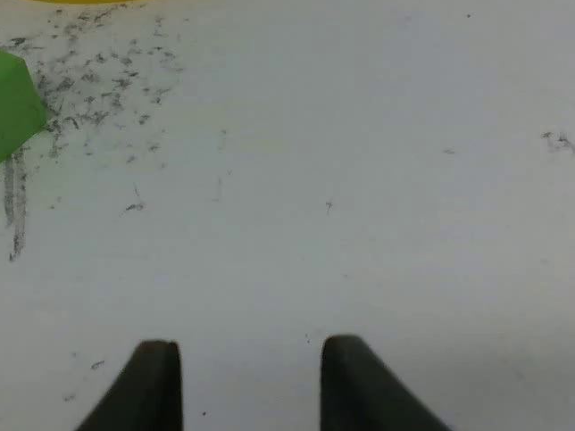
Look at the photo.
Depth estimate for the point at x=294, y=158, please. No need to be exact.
0.31 m
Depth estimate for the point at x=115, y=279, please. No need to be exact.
0.27 m
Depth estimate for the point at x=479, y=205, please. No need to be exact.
0.28 m
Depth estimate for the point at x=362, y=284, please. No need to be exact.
0.26 m
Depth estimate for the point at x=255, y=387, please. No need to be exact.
0.24 m
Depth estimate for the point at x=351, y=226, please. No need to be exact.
0.28 m
